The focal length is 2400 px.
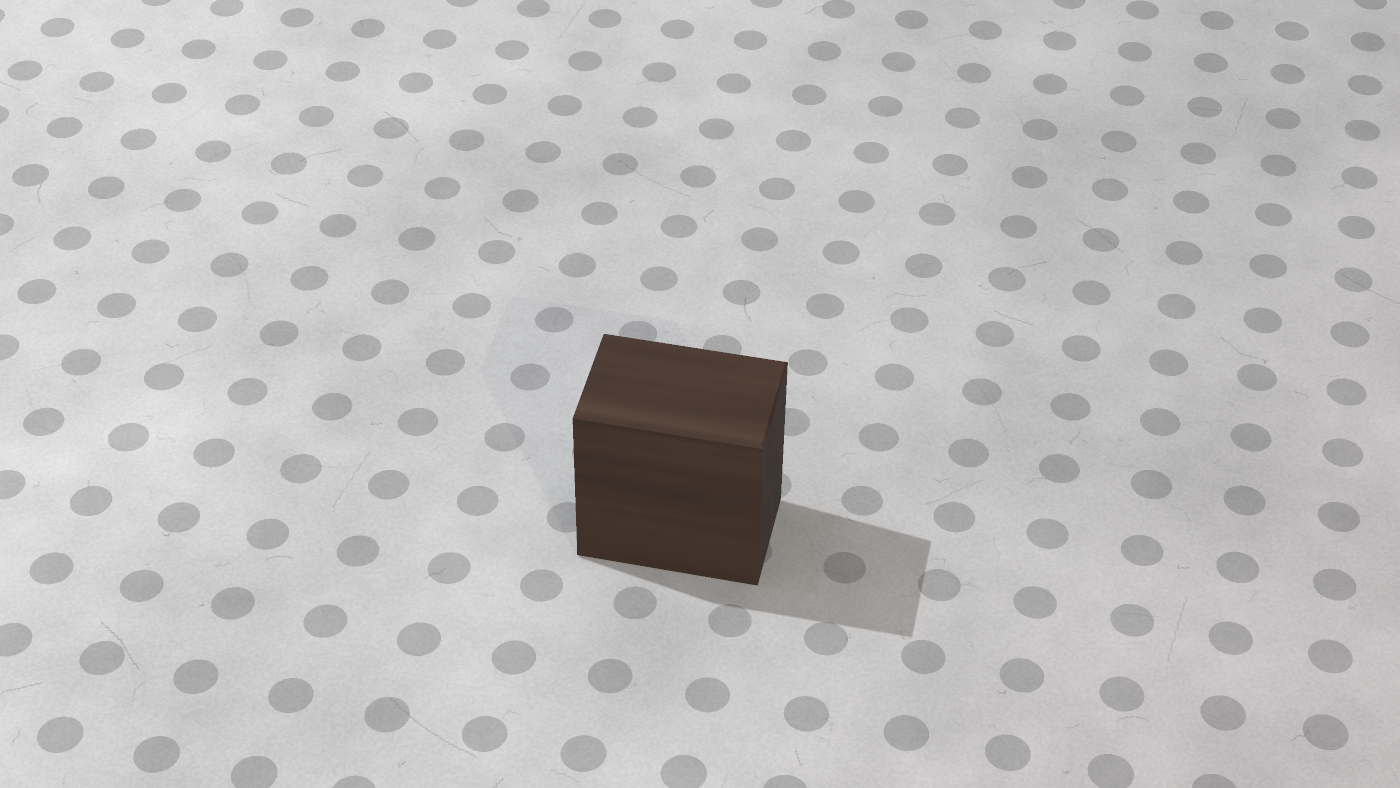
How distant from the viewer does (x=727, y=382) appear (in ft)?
1.722

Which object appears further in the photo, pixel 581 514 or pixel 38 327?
pixel 38 327

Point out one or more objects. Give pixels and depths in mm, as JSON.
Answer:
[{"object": "block", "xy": [679, 458], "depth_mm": 518}]

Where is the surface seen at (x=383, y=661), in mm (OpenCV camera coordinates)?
(-69, 58, 524)

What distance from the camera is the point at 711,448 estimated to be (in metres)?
0.514

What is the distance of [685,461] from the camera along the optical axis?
1.701 ft

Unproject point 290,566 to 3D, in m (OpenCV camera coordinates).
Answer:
(-0.093, 0.039, 0.544)

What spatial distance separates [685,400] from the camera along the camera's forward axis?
52.1cm

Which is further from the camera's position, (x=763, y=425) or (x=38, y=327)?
(x=38, y=327)

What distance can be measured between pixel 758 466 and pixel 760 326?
0.314ft

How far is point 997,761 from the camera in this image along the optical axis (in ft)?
1.661

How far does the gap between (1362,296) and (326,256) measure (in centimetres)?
26.7

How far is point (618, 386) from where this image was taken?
52.4 centimetres

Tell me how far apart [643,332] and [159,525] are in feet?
0.424

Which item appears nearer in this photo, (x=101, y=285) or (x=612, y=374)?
(x=612, y=374)

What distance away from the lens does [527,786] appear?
1.641ft

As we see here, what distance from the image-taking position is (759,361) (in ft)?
1.739

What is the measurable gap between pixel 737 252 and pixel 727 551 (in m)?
0.116
